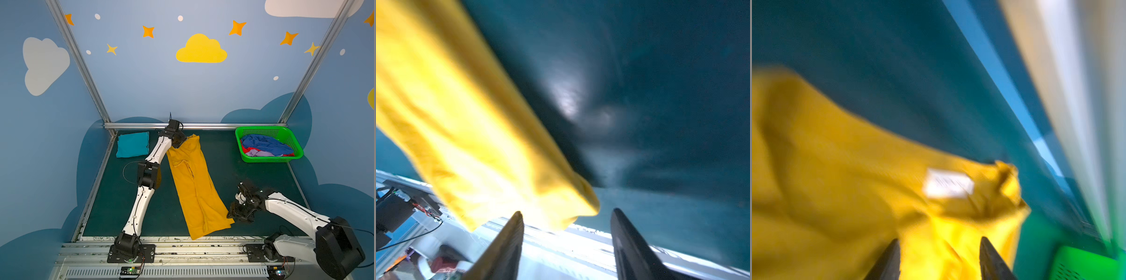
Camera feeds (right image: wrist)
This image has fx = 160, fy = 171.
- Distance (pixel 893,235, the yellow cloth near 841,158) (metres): 0.05
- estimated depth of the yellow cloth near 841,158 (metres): 0.08
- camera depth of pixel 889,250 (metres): 0.08
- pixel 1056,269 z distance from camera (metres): 0.31
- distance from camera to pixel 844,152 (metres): 0.08
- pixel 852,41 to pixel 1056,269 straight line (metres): 0.46
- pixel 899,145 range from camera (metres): 0.10
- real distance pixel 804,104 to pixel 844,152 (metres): 0.03
